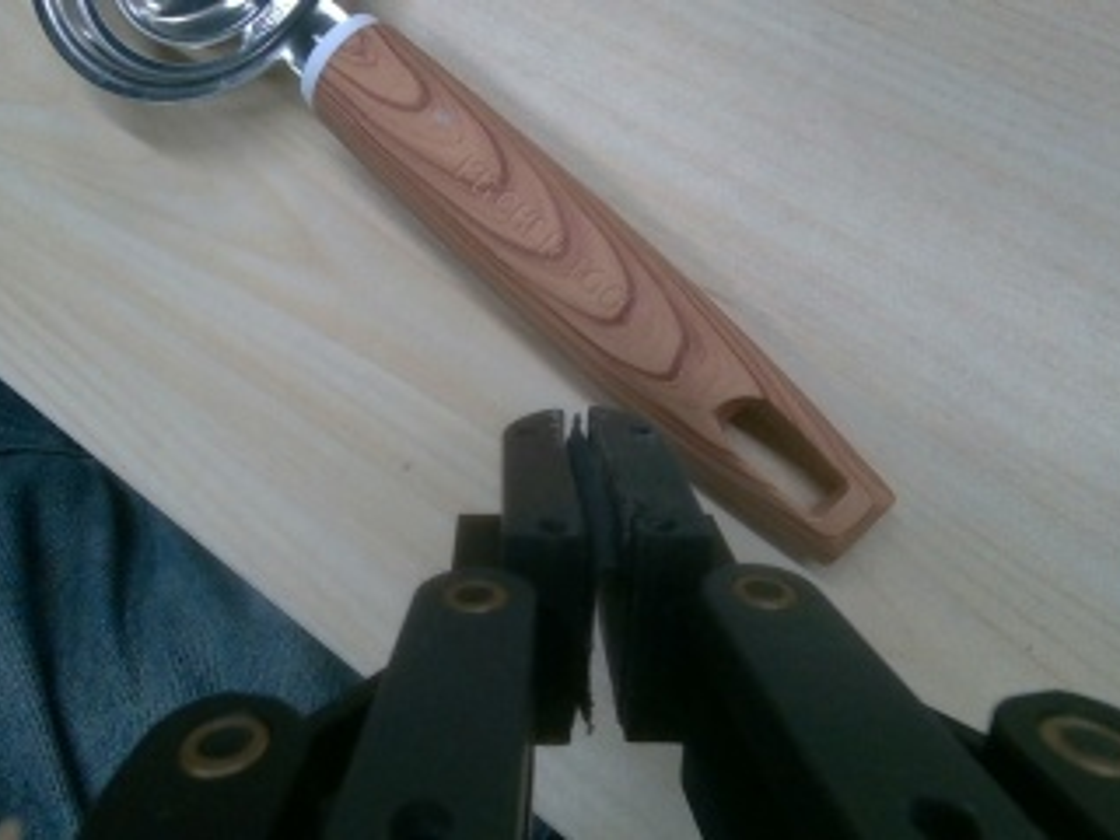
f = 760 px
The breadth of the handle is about 2.3 centimeters.
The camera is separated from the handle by 13.5 centimeters.
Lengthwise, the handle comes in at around 12.9 centimeters.
